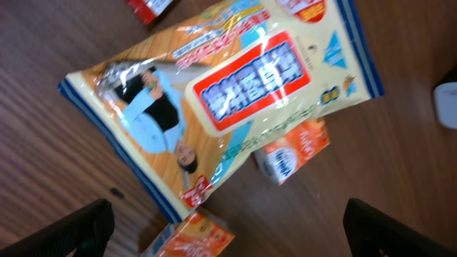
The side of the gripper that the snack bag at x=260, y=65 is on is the right.
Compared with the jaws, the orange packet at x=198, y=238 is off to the left.
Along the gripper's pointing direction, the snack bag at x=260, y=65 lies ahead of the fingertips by four inches.
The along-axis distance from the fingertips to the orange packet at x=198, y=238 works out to three inches.
